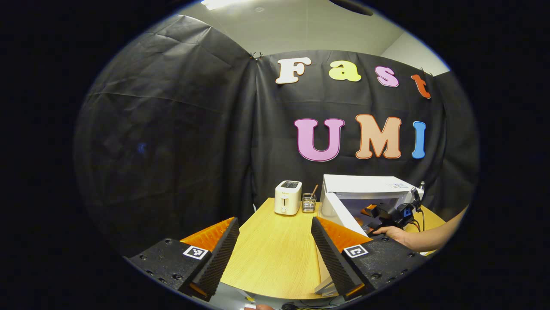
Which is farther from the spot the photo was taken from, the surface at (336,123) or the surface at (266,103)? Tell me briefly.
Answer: Farther: the surface at (266,103)
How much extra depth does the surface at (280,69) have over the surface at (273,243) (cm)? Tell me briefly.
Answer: Approximately 41.8 centimetres.
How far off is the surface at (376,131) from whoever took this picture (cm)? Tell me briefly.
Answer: Estimated at 63.3 centimetres.
